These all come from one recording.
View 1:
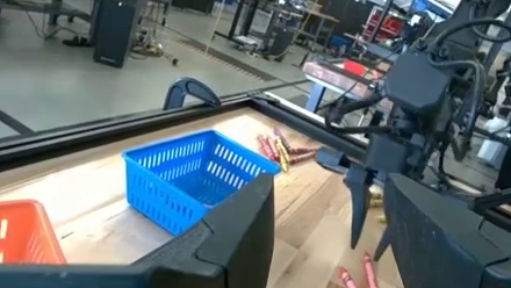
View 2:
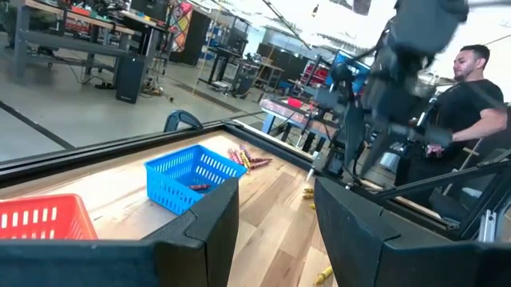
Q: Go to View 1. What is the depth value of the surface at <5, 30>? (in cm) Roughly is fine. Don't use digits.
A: Three hundred forty-six centimetres
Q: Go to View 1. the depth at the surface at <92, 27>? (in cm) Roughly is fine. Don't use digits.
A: Three hundred sixty centimetres
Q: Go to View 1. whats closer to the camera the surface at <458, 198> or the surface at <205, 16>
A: The surface at <458, 198>
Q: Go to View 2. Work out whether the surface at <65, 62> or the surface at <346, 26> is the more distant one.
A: The surface at <346, 26>
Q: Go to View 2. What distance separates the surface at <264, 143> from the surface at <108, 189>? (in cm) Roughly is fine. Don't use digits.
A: Fifty centimetres
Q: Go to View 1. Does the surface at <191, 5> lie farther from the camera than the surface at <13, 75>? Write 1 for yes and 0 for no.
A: 1
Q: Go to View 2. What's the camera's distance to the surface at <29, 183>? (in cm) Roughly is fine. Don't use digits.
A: Thirty-three centimetres
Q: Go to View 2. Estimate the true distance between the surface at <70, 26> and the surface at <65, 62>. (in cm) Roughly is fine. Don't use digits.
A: Forty-eight centimetres
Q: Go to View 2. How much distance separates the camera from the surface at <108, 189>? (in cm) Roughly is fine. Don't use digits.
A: Thirty-seven centimetres
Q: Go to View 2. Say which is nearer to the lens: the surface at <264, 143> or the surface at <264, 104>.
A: The surface at <264, 143>
